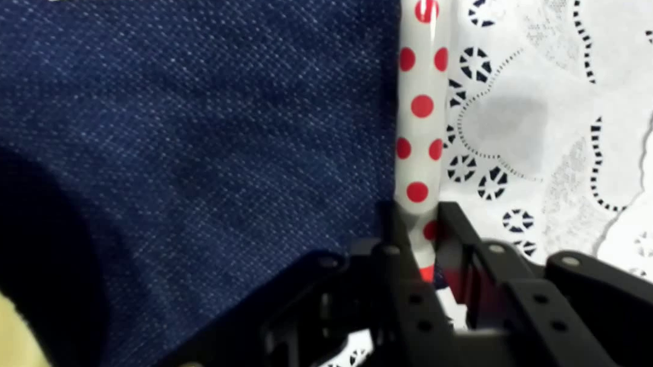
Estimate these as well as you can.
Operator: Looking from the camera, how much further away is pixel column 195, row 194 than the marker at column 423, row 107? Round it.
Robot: 5 centimetres
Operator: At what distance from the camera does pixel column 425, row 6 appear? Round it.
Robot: 14 centimetres
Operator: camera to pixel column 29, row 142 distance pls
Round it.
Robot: 20 centimetres
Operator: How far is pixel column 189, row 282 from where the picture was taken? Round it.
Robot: 22 centimetres
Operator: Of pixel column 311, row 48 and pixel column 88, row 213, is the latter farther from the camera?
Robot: Yes
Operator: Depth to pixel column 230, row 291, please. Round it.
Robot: 22 centimetres
